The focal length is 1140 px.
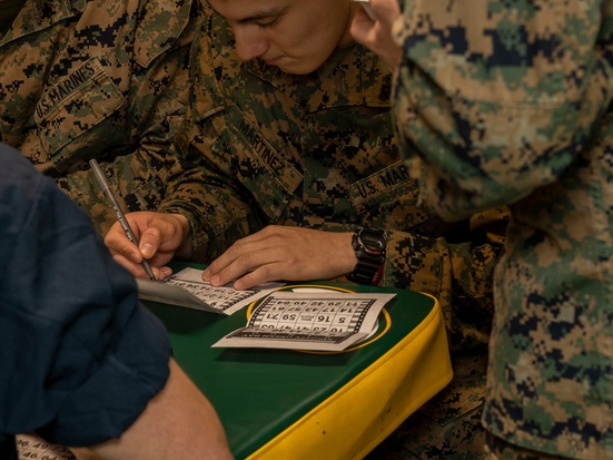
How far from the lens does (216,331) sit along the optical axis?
167cm

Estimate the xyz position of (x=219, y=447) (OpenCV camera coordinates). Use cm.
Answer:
(-9, 23, 119)

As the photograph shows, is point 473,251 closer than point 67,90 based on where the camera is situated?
Yes

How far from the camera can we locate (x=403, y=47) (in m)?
1.01

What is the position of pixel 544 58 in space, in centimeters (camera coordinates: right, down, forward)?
(20, -14, 96)

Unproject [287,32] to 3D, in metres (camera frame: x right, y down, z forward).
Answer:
(-0.03, -0.35, 2.05)

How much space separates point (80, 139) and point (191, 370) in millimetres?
1076

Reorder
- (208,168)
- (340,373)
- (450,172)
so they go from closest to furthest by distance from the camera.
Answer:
(450,172) < (340,373) < (208,168)

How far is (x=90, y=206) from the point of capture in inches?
93.7

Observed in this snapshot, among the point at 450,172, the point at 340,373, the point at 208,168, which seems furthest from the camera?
the point at 208,168

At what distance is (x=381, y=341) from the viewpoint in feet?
5.17

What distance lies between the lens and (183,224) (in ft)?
6.84

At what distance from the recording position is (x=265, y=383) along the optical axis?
147cm

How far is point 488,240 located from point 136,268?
640 mm

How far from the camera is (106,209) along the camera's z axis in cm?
240

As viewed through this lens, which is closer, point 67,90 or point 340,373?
point 340,373

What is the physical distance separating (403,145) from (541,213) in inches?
6.2

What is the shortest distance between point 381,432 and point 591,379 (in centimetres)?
50

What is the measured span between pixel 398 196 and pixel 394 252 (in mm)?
197

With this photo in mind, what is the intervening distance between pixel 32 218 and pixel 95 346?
5.3 inches

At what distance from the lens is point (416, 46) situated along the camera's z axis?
99cm

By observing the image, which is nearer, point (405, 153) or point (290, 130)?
point (405, 153)

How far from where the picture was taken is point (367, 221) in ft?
7.22
